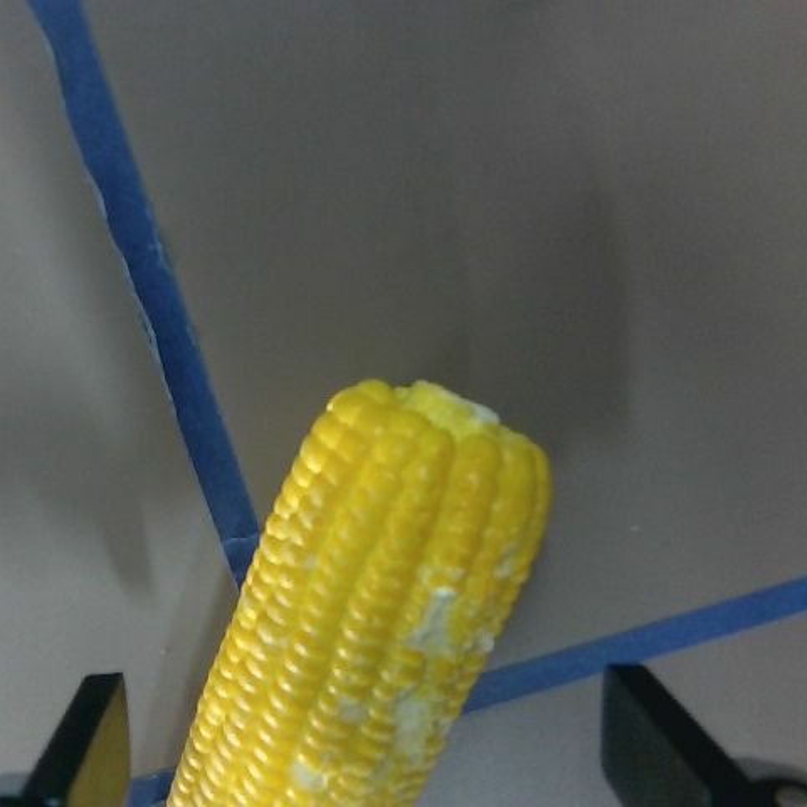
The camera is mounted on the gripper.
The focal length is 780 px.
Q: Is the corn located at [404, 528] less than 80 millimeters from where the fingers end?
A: yes
